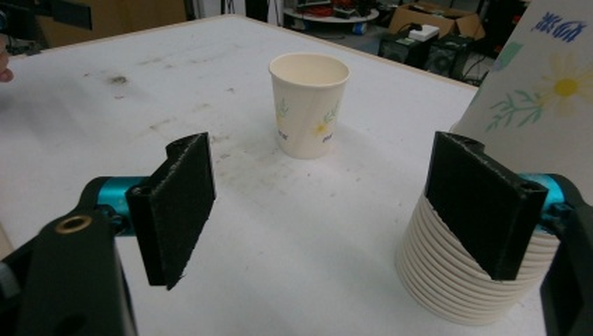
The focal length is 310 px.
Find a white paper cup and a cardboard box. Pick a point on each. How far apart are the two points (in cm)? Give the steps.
White paper cup: at (309, 74), depth ≈ 29.4 cm
Cardboard box: at (456, 21), depth ≈ 224.1 cm
Offset across the image ≈ 154.0 cm
Depth offset = 224.1 - 29.4 = 194.7 cm
Distance = √(offset across the image² + depth offset²) = √(154.0² + 194.7²) = 248.2 cm
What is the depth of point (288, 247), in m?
0.21
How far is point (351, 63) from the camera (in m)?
0.49
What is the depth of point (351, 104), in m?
0.39
